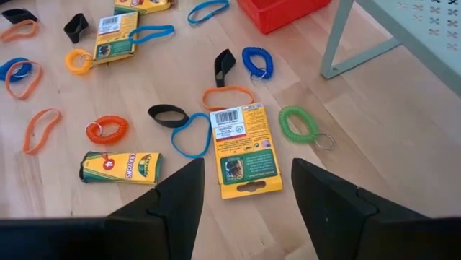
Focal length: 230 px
In image coordinates, the orange coil at <108, 120> lies on the following side of the gripper: left.
If the barcode-up box at <248, 169> were picked up and set down at the orange coil at <108, 120>, it would have traveled across the image to the left.
The horizontal direction the orange coil at <108, 120> must move in the image to reach the green coil at <292, 110> is right.
In image terms, the vertical direction the barcode-up box at <248, 169> must move to reach the orange coil at <108, 120> is up.
The green coil at <292, 110> is the target; the vertical direction the barcode-up box at <248, 169> needs to travel in the image is up.
